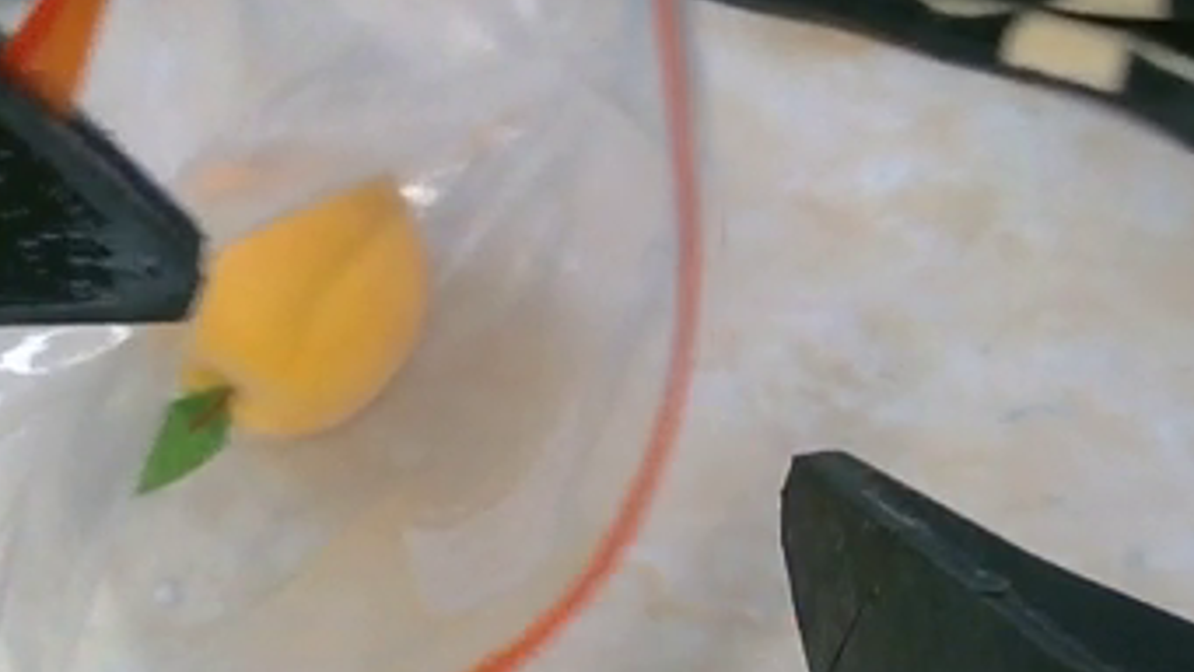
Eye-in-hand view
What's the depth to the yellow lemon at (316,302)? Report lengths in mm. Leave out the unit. 366
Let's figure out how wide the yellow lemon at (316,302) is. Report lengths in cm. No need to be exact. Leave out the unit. 7
